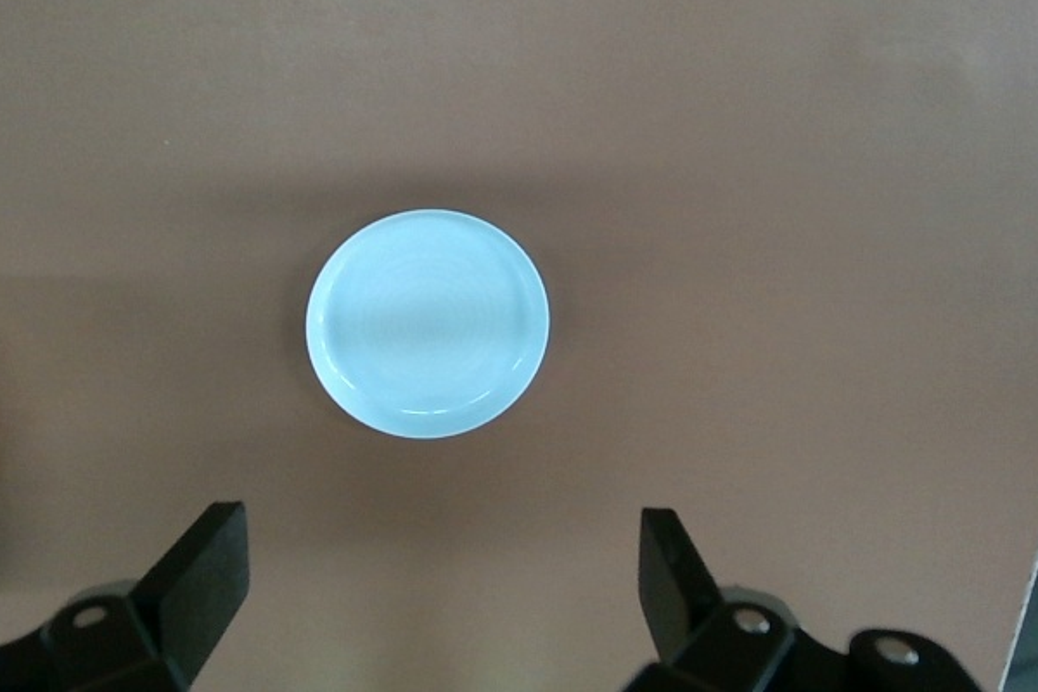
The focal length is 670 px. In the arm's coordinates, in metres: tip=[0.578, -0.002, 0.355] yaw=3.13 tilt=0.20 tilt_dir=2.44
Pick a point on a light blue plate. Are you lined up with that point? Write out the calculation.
Light blue plate: pixel (426, 315)
Going straight down, the gripper lands at: (402, 248)
Offset right in the image ≈ 0.016 m
Offset up in the image ≈ -0.054 m
Image right, in the arm's axes = (cos(yaw), sin(yaw)) = (cos(3.13), sin(3.13)) = (-1.000, 0.012)
Image up, in the arm's axes = (-sin(yaw), cos(yaw)) = (-0.012, -1.000)
Move = offset right * image right + offset up * image up = 0.016 * (-1.000, 0.012) + (-0.054) * (-0.012, -1.000) = (-0.015, 0.054) m
Goal = tip + move = (0.578, -0.002) + (-0.015, 0.054) = (0.563, 0.052) m
Distance to move = sqrt((-0.015)^2 + 0.054^2) = 0.056 m
Lined up (within 0.02 m)? 0.056 >= 0.02, so no
